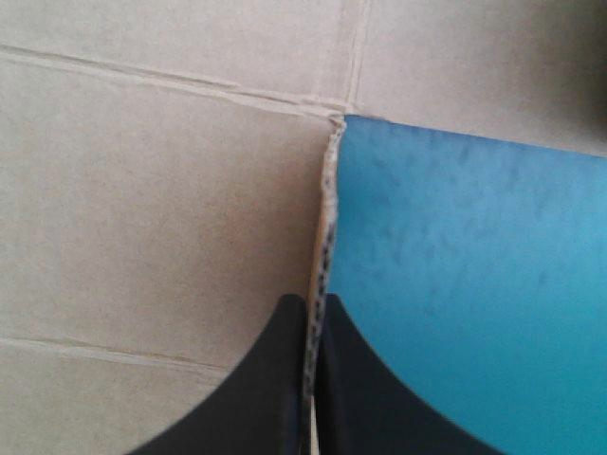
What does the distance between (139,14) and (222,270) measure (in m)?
0.089

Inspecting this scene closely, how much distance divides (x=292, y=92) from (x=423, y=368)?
0.114 metres

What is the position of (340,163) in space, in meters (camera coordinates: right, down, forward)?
(0.013, -0.014, 0.159)

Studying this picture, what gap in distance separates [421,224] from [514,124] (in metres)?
0.045

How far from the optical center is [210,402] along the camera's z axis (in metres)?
0.073

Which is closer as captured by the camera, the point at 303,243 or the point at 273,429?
the point at 273,429

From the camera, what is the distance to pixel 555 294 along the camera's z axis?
17.4 cm

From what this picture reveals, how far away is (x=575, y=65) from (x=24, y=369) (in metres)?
0.223

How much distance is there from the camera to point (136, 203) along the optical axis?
16.3 cm

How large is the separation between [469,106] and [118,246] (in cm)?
13.0

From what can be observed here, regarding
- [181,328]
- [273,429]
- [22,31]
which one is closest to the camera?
[273,429]

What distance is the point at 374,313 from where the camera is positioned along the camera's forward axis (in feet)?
0.567

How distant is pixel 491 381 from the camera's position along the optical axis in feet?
0.598

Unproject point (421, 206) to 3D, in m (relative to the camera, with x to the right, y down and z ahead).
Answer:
(0.041, 0.000, 0.163)

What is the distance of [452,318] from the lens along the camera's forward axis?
6.86 inches

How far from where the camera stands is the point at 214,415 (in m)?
0.069

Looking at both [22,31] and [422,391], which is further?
[422,391]

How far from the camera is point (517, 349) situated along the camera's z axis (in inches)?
7.04

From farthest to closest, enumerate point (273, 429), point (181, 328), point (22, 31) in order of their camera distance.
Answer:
point (181, 328), point (22, 31), point (273, 429)

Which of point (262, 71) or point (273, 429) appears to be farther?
point (262, 71)

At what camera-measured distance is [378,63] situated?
151mm

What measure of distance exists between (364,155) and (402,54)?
0.113 ft

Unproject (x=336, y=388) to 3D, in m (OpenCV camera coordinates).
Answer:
(0.006, 0.030, 0.077)
